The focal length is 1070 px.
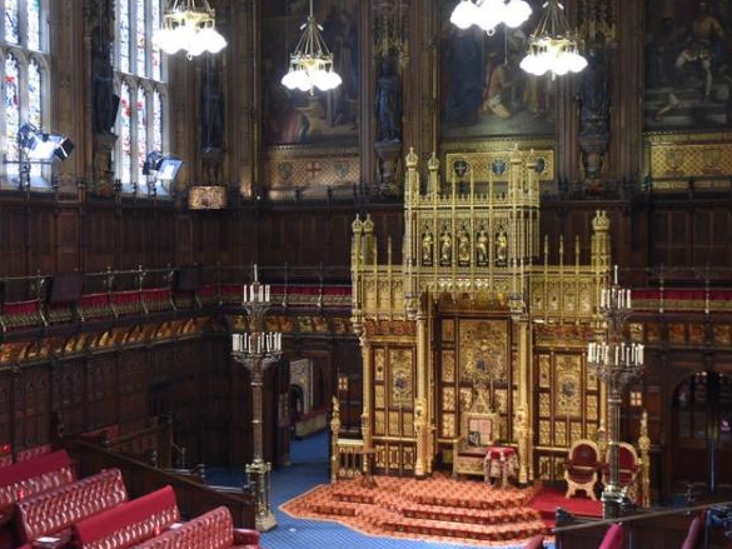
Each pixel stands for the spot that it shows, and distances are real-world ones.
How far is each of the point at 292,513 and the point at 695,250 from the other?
9.79 meters

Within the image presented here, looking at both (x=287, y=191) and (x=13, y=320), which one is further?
(x=287, y=191)

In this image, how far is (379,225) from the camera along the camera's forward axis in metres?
24.4

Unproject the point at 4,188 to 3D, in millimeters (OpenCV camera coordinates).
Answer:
(-6502, -1553, 18979)

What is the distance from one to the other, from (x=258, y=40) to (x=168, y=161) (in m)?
4.36

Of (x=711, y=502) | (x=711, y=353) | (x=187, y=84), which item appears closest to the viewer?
(x=711, y=502)

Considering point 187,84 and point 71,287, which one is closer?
point 71,287

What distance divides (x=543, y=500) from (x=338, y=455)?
4.36 meters

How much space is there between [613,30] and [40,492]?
1447 centimetres

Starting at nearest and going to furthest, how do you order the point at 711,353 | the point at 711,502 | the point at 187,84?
the point at 711,502, the point at 711,353, the point at 187,84

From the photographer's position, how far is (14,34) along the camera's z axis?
19.9m

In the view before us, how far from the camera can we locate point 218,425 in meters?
24.2

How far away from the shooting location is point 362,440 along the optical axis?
22.5 metres

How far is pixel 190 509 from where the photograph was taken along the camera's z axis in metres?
18.2

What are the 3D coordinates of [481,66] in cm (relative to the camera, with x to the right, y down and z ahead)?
(253, -459, 2381)

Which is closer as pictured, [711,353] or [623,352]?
[623,352]

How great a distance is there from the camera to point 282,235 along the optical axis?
2509 cm

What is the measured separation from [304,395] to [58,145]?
41.2ft

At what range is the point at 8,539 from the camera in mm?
16047

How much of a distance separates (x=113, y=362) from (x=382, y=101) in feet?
27.0

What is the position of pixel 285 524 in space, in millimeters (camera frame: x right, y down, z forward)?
(-1458, 4546, 19437)

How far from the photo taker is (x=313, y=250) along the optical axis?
2489 centimetres

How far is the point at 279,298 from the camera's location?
23.5 meters
